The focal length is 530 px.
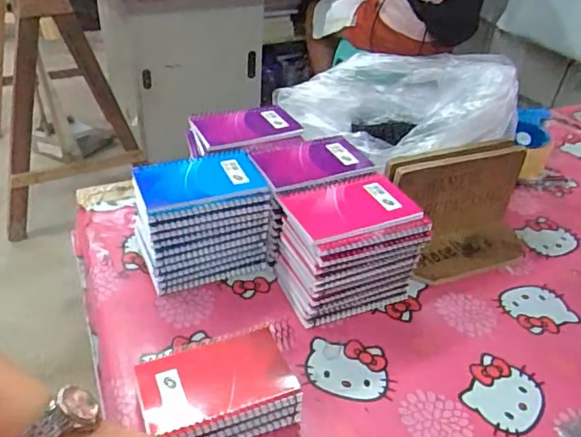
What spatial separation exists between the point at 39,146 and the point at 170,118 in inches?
20.13

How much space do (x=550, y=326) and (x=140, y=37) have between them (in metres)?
1.635

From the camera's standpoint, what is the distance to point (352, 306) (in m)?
0.581

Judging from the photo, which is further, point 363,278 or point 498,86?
point 498,86

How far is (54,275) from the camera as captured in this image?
1.635m

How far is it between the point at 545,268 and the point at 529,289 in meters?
0.060

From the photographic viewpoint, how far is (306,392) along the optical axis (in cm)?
50.9

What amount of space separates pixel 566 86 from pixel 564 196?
1.310 metres

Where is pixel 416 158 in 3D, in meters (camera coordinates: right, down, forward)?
(0.147, -0.070, 0.620)

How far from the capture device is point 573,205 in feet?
2.590

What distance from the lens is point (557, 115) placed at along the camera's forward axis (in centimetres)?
101.3

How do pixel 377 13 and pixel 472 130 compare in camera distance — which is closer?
pixel 472 130

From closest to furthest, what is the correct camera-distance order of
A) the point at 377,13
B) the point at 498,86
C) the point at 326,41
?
the point at 498,86, the point at 377,13, the point at 326,41

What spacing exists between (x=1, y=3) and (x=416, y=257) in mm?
2036

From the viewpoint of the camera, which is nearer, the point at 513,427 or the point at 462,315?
the point at 513,427

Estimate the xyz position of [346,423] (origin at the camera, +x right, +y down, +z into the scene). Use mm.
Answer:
(51, 188, 488)

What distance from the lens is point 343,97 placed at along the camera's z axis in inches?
28.66

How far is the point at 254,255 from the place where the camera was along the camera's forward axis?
0.626 metres

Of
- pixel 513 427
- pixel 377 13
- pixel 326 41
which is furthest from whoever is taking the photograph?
pixel 326 41

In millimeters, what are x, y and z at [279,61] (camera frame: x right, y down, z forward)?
(-40, -594, 2015)

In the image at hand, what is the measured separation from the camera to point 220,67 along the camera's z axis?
192.5 centimetres

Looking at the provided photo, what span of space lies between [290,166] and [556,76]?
169.2 centimetres

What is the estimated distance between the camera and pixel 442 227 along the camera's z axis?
684 millimetres
